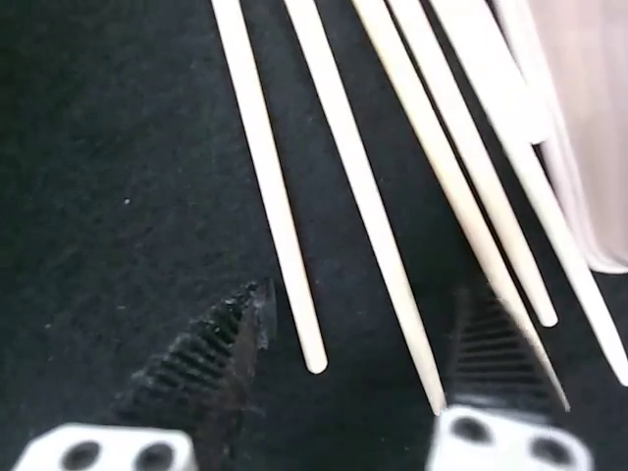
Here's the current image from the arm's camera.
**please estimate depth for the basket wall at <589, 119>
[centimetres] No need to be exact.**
11 cm, roughly.

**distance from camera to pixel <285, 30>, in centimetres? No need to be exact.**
Estimated at 10 cm.

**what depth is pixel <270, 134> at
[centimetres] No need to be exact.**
Roughly 11 cm.

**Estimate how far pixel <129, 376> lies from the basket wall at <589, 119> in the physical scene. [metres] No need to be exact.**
I get 0.14 m.

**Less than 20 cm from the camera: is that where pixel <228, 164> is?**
yes

